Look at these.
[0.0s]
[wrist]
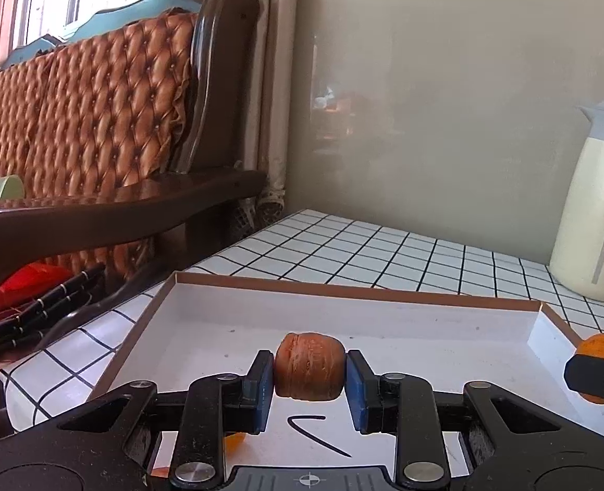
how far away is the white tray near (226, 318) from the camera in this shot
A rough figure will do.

321mm

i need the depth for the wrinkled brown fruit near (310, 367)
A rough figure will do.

133mm

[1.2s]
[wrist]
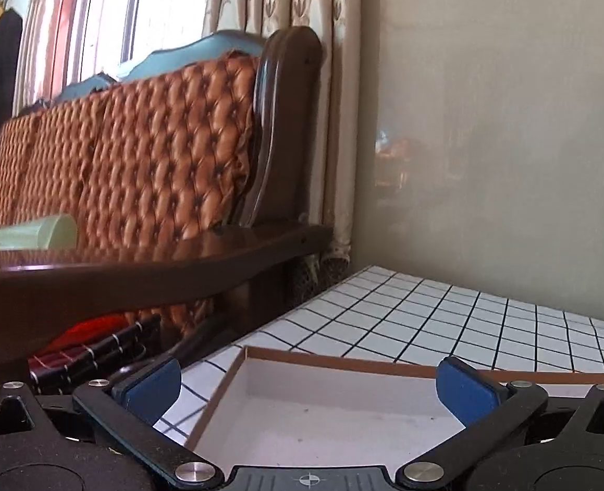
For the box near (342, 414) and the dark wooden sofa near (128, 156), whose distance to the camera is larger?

the dark wooden sofa

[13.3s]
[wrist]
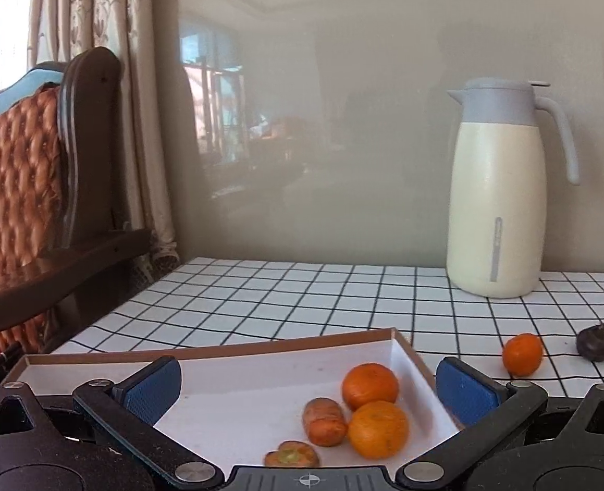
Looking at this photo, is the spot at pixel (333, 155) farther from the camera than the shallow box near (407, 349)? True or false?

true

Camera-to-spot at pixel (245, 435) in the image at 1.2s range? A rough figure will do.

249mm

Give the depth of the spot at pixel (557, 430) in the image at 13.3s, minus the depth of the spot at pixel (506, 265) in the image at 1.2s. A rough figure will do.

-504mm

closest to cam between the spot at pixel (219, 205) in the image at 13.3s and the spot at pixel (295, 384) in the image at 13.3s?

the spot at pixel (295, 384) in the image at 13.3s

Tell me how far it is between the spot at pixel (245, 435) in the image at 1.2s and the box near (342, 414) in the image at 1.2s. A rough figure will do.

76mm

